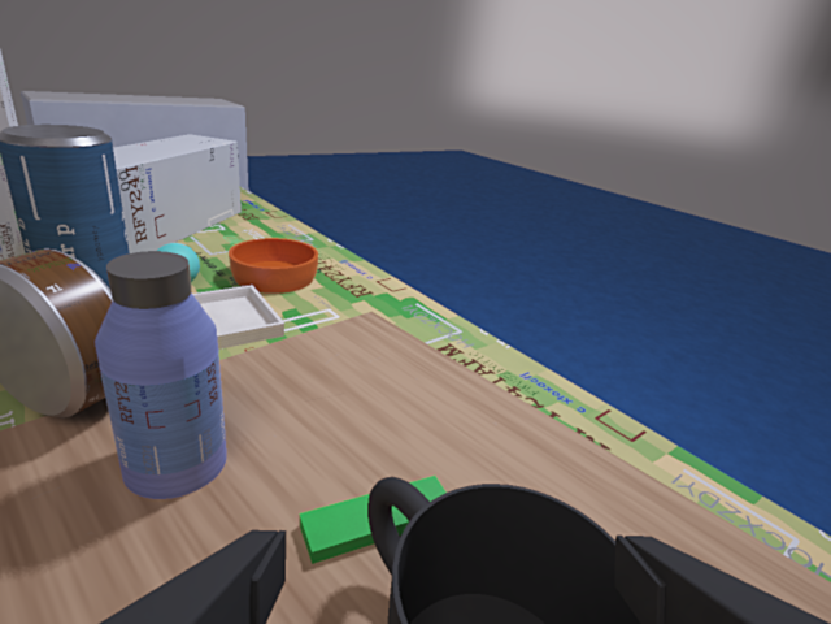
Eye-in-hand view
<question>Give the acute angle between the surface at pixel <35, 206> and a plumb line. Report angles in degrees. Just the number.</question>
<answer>0</answer>
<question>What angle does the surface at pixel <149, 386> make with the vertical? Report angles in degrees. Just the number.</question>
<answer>1</answer>
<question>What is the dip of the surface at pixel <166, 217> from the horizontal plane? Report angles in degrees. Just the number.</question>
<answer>90</answer>
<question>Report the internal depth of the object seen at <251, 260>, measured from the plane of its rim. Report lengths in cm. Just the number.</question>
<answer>2</answer>
